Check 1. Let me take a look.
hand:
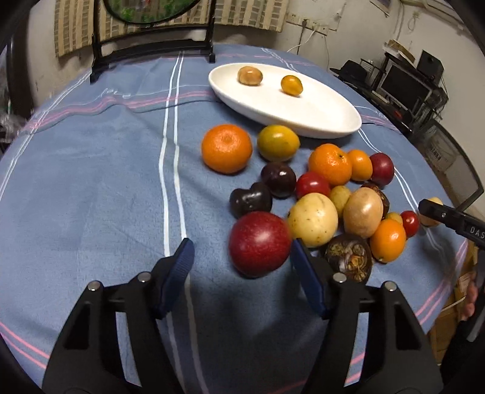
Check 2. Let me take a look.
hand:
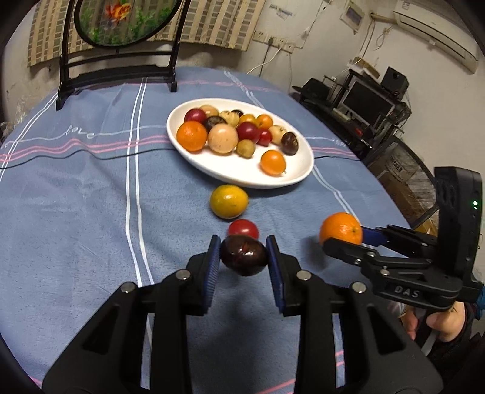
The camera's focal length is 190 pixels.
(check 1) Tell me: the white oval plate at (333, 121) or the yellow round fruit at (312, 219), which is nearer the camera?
the yellow round fruit
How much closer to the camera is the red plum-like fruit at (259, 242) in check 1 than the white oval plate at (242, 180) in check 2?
4.6 inches
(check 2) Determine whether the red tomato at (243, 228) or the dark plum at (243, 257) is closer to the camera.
the dark plum
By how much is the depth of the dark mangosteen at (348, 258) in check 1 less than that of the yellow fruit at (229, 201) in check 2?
3.4 inches
